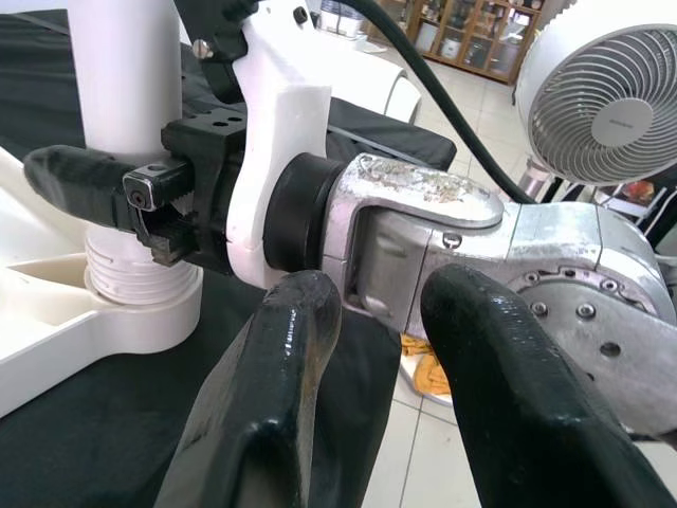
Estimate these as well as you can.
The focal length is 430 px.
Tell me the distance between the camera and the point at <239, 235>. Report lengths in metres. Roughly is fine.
0.14 m
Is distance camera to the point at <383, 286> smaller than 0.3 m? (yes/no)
yes
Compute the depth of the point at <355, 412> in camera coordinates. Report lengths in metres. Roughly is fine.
0.23 m
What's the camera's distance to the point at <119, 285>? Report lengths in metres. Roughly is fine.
0.20 m
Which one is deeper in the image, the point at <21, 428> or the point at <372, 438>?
the point at <372, 438>
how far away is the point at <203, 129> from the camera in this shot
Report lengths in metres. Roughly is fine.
0.14 m
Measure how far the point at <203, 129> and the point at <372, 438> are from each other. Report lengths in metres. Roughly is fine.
0.17 m
